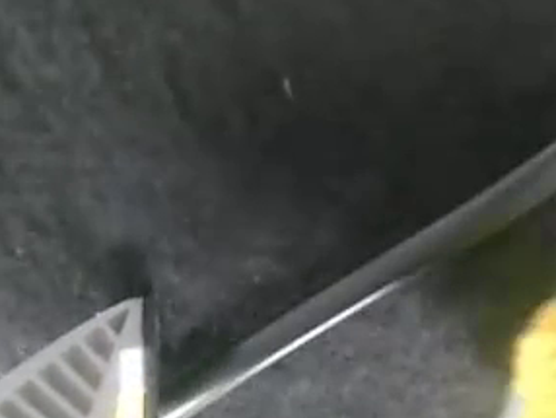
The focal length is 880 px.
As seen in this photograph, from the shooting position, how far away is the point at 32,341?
0.117m

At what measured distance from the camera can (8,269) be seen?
112 millimetres

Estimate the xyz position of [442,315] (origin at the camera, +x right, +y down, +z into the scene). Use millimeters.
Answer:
(22, 14, 119)

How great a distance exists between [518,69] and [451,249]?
0.080 feet

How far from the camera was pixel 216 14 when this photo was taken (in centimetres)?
10.1

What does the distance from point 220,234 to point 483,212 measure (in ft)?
0.109

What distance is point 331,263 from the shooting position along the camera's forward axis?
0.376ft

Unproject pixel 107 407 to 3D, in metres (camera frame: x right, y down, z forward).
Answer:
(-0.020, 0.024, 0.104)

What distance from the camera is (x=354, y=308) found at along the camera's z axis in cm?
11.7

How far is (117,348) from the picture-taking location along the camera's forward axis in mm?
112

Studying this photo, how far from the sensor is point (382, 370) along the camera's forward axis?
12.2 centimetres

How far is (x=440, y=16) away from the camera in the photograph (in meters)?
0.102

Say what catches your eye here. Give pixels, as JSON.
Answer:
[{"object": "black cable", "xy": [553, 174]}]

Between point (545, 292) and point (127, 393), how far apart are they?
0.056 metres
